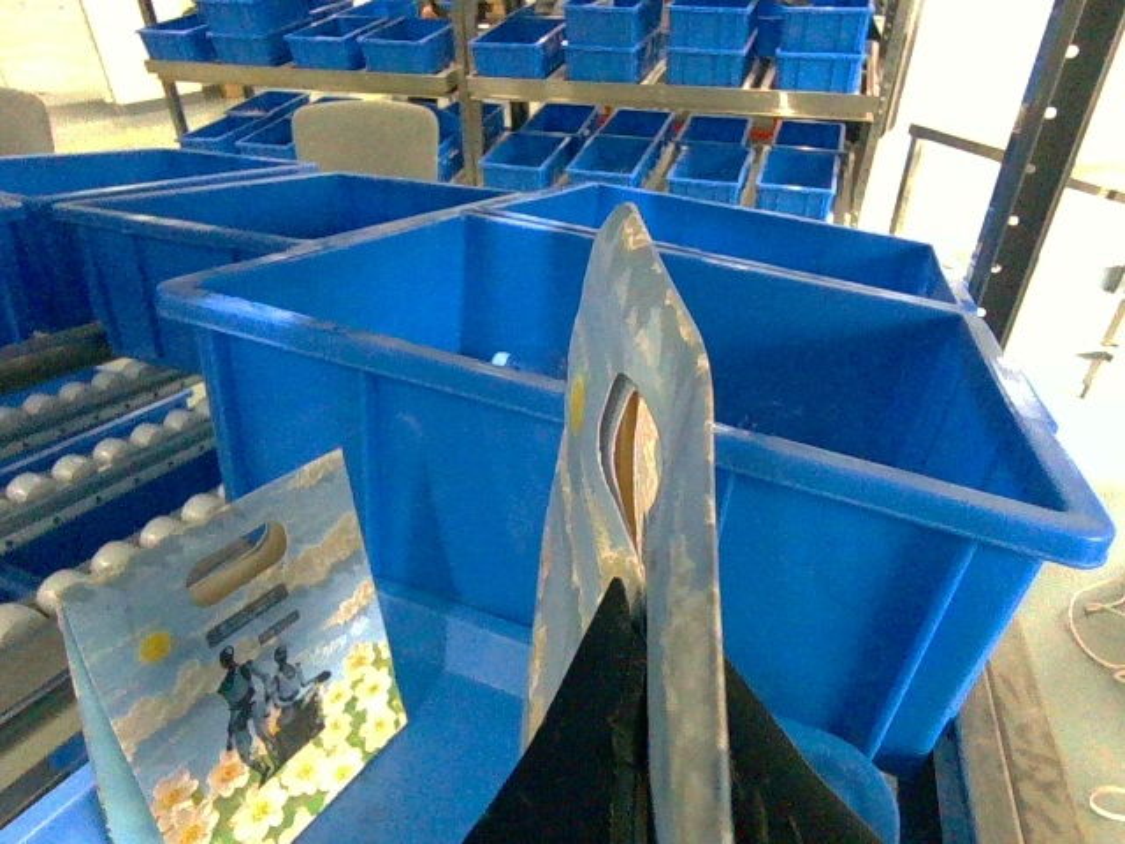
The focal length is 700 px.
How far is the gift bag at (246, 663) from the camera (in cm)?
29.1
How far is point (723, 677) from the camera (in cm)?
6.8
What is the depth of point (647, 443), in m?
0.113
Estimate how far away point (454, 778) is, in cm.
34.5
